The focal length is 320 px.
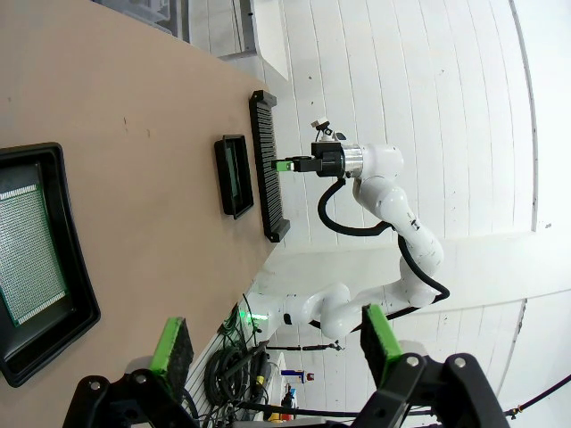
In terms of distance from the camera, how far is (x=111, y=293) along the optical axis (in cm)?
35.5

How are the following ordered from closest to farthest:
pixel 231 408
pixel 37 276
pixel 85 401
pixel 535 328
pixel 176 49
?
pixel 85 401, pixel 37 276, pixel 176 49, pixel 231 408, pixel 535 328

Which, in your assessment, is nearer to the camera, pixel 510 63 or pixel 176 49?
pixel 176 49

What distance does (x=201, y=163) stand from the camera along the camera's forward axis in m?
0.621

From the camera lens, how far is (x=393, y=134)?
1.917 m

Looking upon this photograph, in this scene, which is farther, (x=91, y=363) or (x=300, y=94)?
(x=300, y=94)

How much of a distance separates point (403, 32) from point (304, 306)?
1768 mm

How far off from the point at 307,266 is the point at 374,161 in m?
1.550

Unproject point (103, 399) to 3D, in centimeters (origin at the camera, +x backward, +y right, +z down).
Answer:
(-8.0, -5.7, 5.8)

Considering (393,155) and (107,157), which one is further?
(393,155)

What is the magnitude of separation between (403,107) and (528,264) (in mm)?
1456

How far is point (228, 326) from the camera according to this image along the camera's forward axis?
1019 mm

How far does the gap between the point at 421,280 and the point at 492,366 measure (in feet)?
7.068

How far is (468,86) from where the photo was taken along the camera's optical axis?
5.650 ft

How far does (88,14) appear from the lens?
0.298m

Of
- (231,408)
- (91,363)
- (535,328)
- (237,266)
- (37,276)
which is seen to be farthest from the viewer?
(535,328)

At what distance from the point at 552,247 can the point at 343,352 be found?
1817mm

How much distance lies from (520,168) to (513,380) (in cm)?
186.3

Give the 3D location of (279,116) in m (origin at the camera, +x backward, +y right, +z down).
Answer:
(-2.067, -0.025, -0.672)

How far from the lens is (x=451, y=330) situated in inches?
83.43

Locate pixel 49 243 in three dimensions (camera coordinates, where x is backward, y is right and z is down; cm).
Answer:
(-26.6, -23.6, 2.6)

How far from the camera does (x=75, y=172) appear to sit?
12.11 inches

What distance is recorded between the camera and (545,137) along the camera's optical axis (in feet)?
5.429
